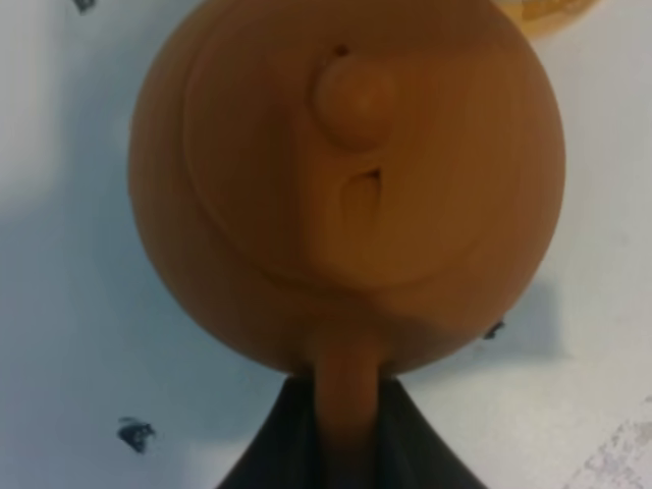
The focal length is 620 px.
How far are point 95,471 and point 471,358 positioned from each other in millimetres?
112

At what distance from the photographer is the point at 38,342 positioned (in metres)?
0.181

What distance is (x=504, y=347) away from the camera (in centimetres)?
16.8

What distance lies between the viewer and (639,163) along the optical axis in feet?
0.531

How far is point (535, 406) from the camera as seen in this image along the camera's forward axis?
6.60 inches

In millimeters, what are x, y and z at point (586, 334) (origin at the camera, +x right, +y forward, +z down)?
(69, 166, 24)

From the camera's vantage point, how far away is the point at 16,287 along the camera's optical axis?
7.10 inches

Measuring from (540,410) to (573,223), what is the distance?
0.051m

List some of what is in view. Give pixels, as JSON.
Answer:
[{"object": "teapot", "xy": [346, 172]}]

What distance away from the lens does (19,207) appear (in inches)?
7.03

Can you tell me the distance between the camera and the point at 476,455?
17.0 cm

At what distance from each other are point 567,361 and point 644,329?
21mm

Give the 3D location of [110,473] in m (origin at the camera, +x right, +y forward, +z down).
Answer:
(-0.062, 0.180, 0.066)

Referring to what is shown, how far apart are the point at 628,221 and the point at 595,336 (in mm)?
31

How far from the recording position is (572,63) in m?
0.162
